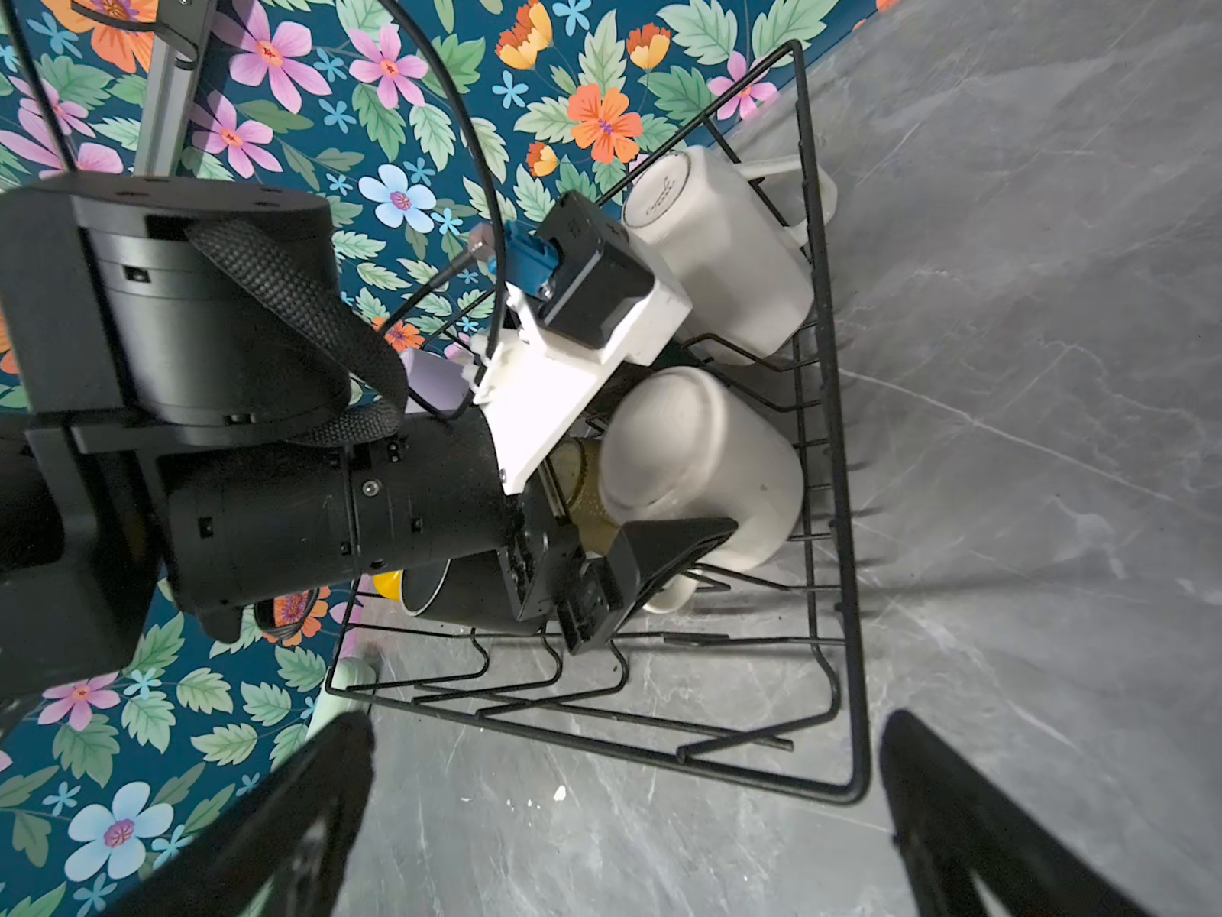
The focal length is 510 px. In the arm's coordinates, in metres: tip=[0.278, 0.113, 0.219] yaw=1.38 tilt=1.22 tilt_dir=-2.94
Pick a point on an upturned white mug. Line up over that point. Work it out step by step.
Upturned white mug: pixel (701, 468)
Spot straight below the gripper: (972, 771)
Error right in the image ≈ -0.040 m
Error up in the image ≈ 0.109 m
Image right, in the arm's axes = (cos(yaw), sin(yaw)) = (cos(1.38), sin(1.38)) = (0.190, 0.982)
Image up, in the arm's axes = (-sin(yaw), cos(yaw)) = (-0.982, 0.190)
Move = error right × image right + error up × image up = -0.040 × (0.190, 0.982) + 0.109 × (-0.982, 0.190) = (-0.115, -0.019) m
Target = tip + move = (0.278, 0.113) + (-0.115, -0.019) = (0.163, 0.094) m
Distance to move = √((-0.115)² + (-0.019)²) = 0.117 m
Lined up already (within 0.02 m)? 0.117 ≥ 0.02, so no
